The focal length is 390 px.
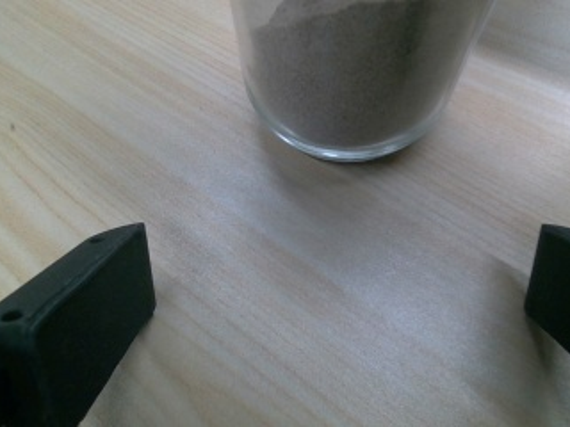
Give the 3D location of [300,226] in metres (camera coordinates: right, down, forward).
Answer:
(0.003, 0.003, 0.077)

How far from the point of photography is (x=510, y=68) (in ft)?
0.308

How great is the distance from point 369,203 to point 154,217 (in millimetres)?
44

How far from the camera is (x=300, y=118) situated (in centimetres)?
6.9

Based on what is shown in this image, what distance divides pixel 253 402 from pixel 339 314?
0.067 ft

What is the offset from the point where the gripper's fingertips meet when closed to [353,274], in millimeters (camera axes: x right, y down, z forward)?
(-2, 5, -40)

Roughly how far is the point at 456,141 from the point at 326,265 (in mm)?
42

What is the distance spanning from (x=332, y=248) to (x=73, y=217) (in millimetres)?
52

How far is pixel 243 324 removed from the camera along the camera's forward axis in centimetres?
6.8

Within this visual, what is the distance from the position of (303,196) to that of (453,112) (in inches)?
1.63

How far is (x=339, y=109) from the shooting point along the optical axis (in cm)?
6.4

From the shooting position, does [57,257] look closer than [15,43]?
Yes

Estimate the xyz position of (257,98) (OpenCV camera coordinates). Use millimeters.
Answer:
(-5, -22, 75)

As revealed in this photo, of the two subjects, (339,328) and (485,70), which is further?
(485,70)

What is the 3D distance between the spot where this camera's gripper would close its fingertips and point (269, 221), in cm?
3.9

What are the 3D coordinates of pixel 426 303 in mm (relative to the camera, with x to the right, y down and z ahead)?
(26, 16, 69)

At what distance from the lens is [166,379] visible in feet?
0.213

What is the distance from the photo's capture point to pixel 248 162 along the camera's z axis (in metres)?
0.084

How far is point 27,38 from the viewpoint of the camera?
0.105 meters

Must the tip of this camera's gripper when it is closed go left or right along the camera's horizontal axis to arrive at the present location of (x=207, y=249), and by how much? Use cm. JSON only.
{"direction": "left", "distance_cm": 2.9}

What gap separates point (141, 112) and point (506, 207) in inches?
3.27

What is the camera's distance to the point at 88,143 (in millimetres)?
88

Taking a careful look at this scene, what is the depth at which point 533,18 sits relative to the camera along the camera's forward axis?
0.102 m

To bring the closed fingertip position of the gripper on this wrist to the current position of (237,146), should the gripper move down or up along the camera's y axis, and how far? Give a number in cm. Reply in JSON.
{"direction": "up", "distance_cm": 2.1}

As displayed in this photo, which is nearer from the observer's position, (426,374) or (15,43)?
(426,374)
